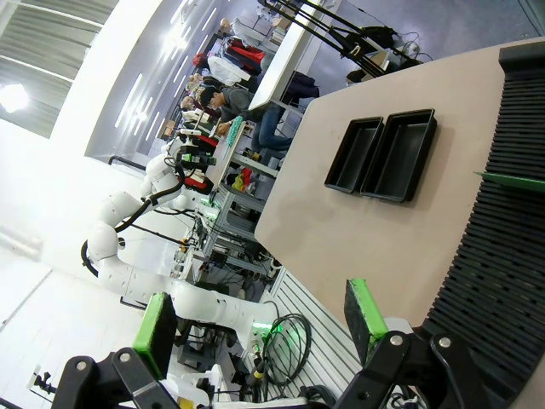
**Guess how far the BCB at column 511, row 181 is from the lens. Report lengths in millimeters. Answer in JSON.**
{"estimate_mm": 299}

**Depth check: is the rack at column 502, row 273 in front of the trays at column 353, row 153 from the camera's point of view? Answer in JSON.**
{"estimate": true}

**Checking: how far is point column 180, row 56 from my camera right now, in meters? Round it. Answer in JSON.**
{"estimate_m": 6.46}

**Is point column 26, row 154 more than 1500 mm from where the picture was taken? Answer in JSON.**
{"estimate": true}

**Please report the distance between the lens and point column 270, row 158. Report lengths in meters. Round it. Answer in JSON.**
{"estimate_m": 3.44}

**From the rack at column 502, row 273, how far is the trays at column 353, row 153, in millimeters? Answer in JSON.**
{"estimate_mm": 509}

